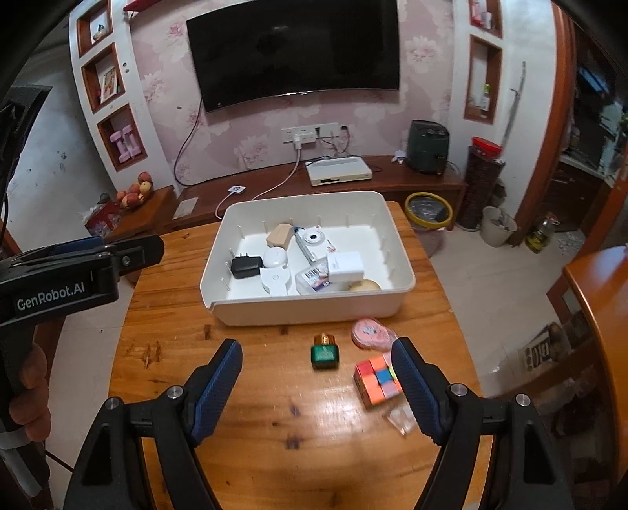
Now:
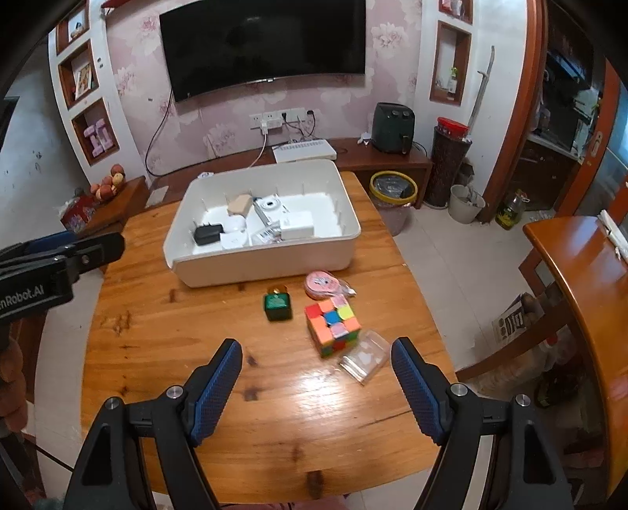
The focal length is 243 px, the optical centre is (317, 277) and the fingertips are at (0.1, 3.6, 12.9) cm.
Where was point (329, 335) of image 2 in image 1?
[380, 393]
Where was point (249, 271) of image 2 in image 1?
[293, 317]
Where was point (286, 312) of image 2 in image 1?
[333, 364]
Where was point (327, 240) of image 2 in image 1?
[382, 293]
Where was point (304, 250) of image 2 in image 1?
[355, 301]
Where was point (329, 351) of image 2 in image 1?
[376, 405]
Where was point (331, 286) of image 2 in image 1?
[380, 337]
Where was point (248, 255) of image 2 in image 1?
[295, 303]
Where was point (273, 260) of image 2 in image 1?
[321, 308]
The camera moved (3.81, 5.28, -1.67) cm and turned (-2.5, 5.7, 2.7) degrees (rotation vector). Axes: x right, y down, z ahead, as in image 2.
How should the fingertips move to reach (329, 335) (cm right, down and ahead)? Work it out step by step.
Match in image 1: (380, 393)
Lens distortion: too large to triangulate
Depth by eye ≈ 27.7 cm
Right of the camera ≈ 1.4 cm
Down from the camera ≈ 6.8 cm
From the fingertips = (right, down, depth) − fingertips = (1.4, 6.8, 27.7) − (0.1, 3.6, 12.9) = (1.3, 3.2, 14.8) cm
Between the fingers? no
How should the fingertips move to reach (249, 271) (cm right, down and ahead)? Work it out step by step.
Match in image 1: (293, 317)
Lens distortion: small
Without the rotation = (293, 317) rotated by (2.5, -5.7, -2.7) degrees = (270, 308)
Disparity in y = 308 − 271 = 37 px
Pixels from centre = 308 − 277 = 31 px
Depth = (focal length × move down − pixels from centre × move ahead) / disparity = (243 × 5.28 − 31 × (-1.67)) / 37 = (1283.04 − (-51.77)) / 37 = 1334.81 / 37 = 36.1 cm
Right of the camera ≈ -10.5 cm
Down from the camera ≈ -0.8 cm
From the fingertips = (right, down, depth) − fingertips = (-10.5, -0.8, 36.1) − (0.1, 3.6, 12.9) = (-10.6, -4.4, 23.2) cm
Between the fingers? no
